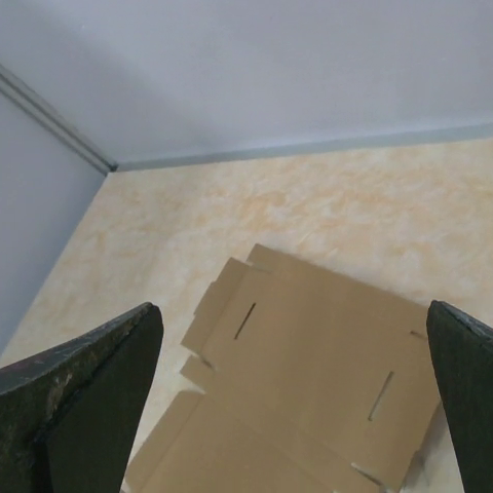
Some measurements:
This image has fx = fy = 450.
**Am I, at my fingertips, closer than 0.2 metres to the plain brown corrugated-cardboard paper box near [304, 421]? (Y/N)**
N

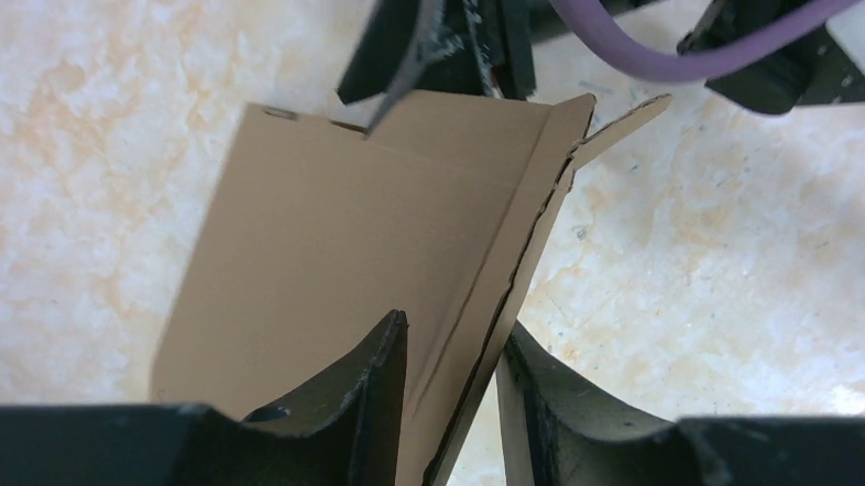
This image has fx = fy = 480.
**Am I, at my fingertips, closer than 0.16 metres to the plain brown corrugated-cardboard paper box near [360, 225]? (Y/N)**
Y

